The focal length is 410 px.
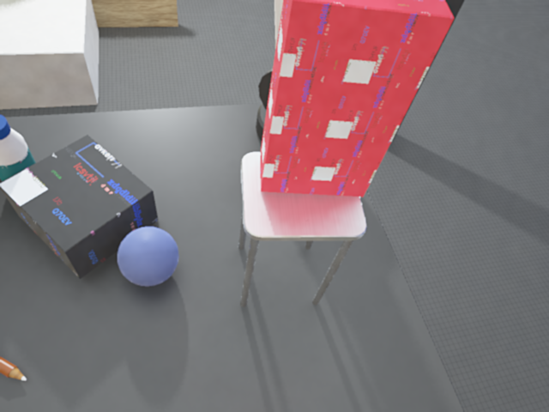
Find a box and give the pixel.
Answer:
(81, 203)

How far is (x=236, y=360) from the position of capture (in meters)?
0.446

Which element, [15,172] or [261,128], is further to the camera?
[261,128]

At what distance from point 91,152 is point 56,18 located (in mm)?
1588

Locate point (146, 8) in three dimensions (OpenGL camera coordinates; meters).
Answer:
(-0.672, 1.036, -2.151)

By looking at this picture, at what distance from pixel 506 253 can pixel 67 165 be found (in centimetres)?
168.8

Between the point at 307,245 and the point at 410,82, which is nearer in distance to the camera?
the point at 410,82

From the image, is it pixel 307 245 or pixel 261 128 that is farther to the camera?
pixel 261 128

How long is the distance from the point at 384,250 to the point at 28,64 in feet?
5.467

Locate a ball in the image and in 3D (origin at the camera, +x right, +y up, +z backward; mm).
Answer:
(147, 256), at (-134, -53, -435)

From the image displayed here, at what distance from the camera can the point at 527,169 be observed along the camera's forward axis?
1.972m

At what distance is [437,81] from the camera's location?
2292mm

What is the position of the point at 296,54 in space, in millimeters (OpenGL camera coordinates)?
(14, 94, -256)

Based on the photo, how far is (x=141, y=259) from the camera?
43.4 cm

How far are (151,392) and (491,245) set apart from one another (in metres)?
1.617

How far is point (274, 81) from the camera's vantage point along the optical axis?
300 mm

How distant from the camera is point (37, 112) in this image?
177.6 centimetres

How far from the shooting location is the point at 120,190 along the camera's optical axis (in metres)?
0.477

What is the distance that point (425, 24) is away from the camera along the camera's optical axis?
0.242 metres
